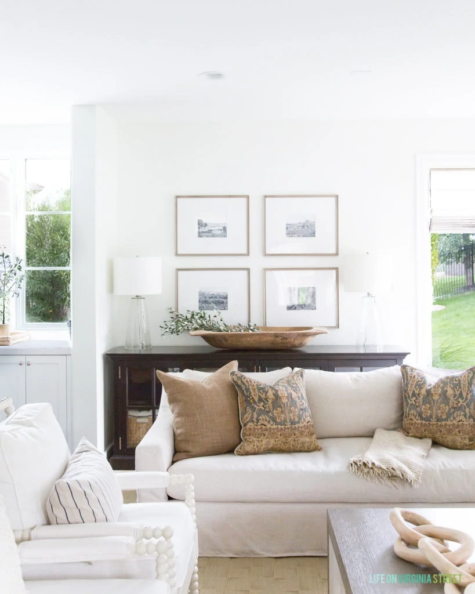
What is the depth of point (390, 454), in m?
2.766
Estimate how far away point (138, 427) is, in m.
4.133
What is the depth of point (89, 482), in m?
1.938
